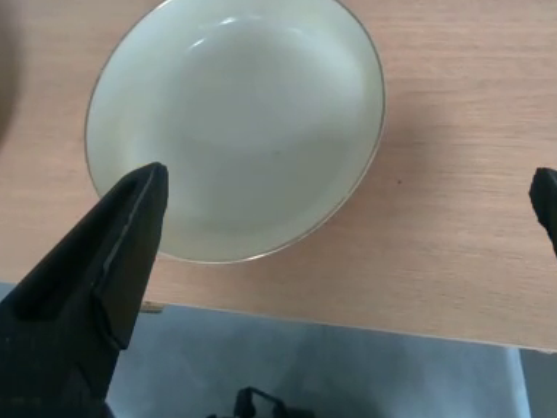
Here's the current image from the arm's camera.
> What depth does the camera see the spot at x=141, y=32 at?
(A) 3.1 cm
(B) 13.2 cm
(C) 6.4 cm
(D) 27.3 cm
D
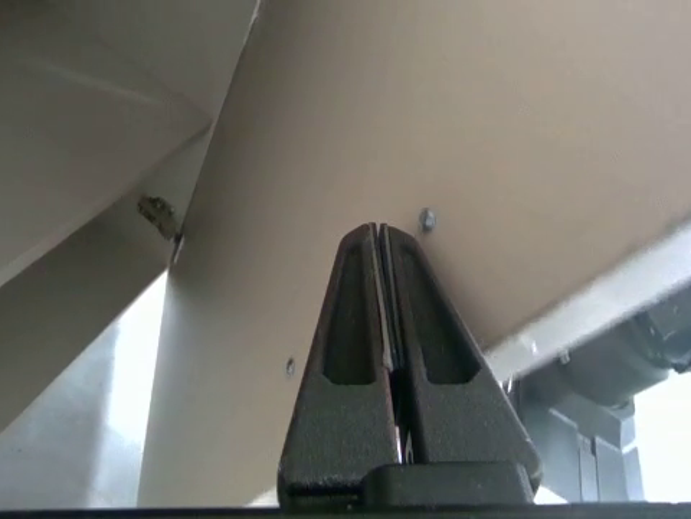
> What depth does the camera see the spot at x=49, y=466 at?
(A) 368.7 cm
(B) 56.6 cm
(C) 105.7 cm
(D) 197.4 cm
B
